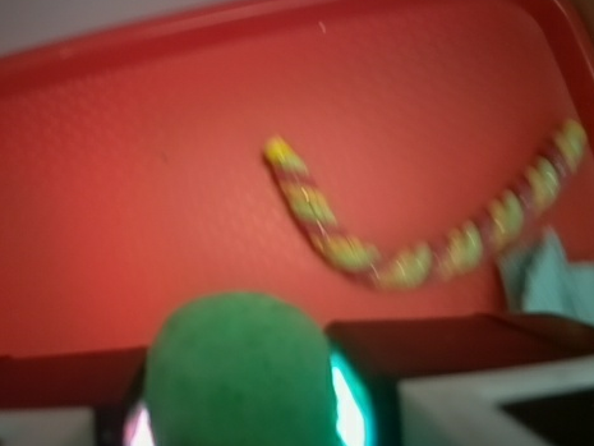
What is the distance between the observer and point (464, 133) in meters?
0.271

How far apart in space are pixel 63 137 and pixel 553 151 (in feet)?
1.009

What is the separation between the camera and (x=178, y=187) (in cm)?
24.3

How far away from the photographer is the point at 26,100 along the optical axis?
236 mm

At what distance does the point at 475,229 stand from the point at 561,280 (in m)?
0.061

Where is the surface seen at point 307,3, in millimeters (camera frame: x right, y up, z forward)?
(7, 135, 255)

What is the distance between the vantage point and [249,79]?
25.6cm

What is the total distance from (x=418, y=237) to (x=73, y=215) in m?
0.205

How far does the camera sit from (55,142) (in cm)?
23.6

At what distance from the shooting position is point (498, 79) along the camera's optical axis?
27.9 centimetres

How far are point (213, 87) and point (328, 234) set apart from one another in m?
0.113

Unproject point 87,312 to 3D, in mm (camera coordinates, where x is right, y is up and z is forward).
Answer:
(-119, -52, 228)

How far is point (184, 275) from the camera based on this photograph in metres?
0.238

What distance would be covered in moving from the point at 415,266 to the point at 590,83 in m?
0.174

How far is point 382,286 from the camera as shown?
248mm

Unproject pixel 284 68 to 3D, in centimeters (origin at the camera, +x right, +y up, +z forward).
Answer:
(-0.7, 9.6, 26.0)

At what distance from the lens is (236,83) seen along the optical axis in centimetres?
25.5

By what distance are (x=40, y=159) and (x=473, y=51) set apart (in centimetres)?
28.2
